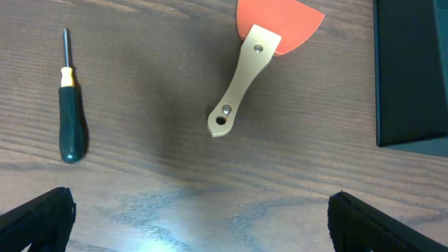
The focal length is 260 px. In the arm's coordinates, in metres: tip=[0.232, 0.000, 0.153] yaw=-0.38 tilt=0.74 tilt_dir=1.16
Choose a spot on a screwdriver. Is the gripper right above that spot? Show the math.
Screwdriver: pixel (73, 136)
Spot straight below the gripper: (196, 193)
Offset right in the image ≈ -0.119 m
Offset up in the image ≈ 0.050 m
Image right, in the arm's axes = (cos(yaw), sin(yaw)) = (cos(-0.38), sin(-0.38)) = (0.929, -0.371)
Image up, in the arm's axes = (-sin(yaw), cos(yaw)) = (0.371, 0.929)
Move = offset right * image right + offset up * image up = -0.119 * (0.929, -0.371) + 0.050 * (0.371, 0.929) = (-0.092, 0.091) m
Goal = tip + move = (0.232, 0.000) + (-0.092, 0.091) = (0.140, 0.091) m
Distance to move = sqrt((-0.092)^2 + 0.091^2) = 0.129 m
Lined up (within 0.02 m)? 0.129 >= 0.02, so no
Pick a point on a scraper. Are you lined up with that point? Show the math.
Scraper: pixel (277, 22)
Spot straight below the gripper: (196, 193)
Offset right in the image ≈ 0.086 m
Offset up in the image ≈ 0.184 m
Image right, in the arm's axes = (cos(yaw), sin(yaw)) = (cos(-0.38), sin(-0.38)) = (0.929, -0.371)
Image up, in the arm's axes = (-sin(yaw), cos(yaw)) = (0.371, 0.929)
Move = offset right * image right + offset up * image up = 0.086 * (0.929, -0.371) + 0.184 * (0.371, 0.929) = (0.148, 0.139) m
Goal = tip + move = (0.232, 0.000) + (0.148, 0.139) = (0.380, 0.139) m
Distance to move = sqrt(0.148^2 + 0.139^2) = 0.203 m
Lined up (within 0.02 m)? 0.203 >= 0.02, so no
